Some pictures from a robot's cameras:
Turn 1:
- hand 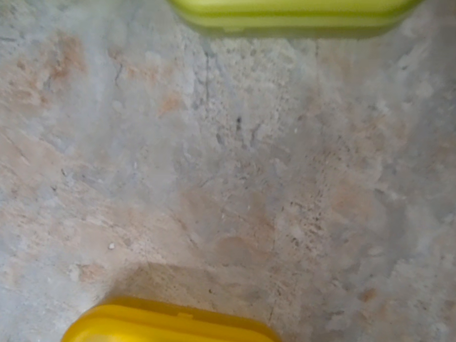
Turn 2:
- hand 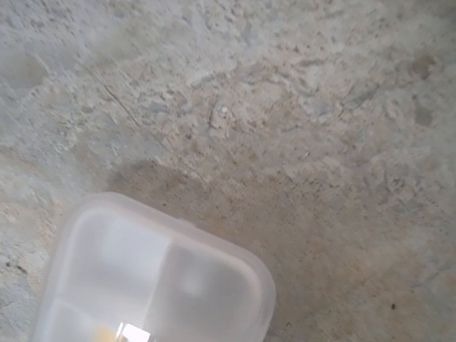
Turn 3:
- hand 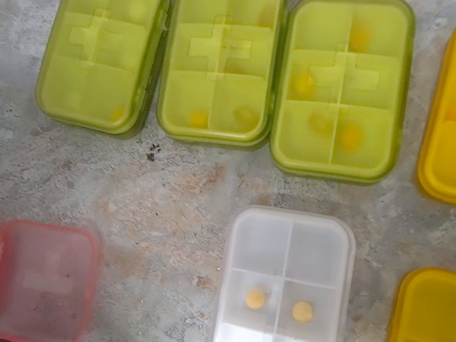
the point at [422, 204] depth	186 mm
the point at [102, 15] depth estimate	238 mm
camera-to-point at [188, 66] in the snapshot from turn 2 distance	121 mm
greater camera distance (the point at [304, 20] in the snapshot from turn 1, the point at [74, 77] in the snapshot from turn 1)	the point at [74, 77] in the snapshot from turn 1
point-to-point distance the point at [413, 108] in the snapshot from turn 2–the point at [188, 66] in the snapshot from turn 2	74 mm
